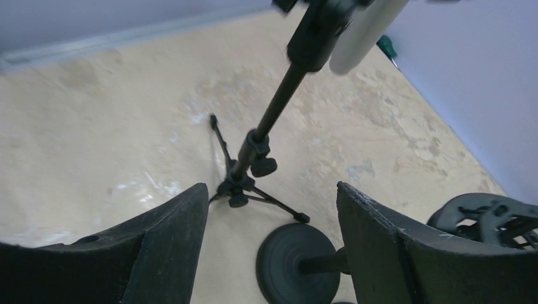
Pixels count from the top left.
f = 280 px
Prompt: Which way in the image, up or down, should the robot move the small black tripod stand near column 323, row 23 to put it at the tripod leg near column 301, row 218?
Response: Down

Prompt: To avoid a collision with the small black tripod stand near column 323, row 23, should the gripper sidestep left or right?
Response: Left

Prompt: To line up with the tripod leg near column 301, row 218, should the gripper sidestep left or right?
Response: Right

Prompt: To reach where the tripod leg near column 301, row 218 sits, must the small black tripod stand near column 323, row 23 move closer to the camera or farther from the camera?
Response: Farther

